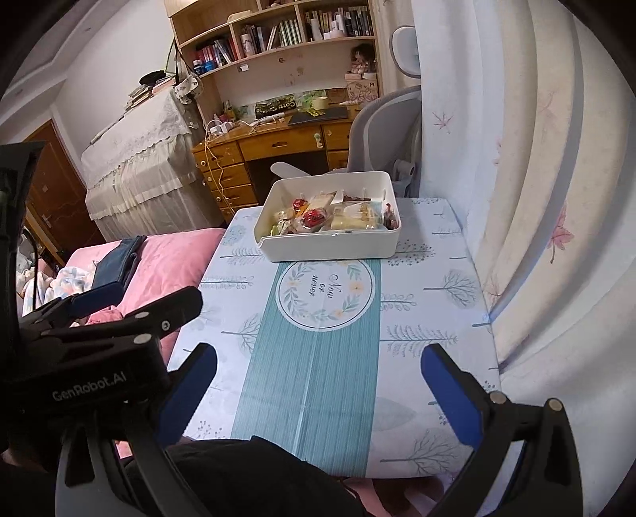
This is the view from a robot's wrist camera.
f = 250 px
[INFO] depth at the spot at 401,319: 43.0 centimeters
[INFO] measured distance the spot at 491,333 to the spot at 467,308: 7.2 centimeters
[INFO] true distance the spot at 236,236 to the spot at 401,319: 49.7 centimeters
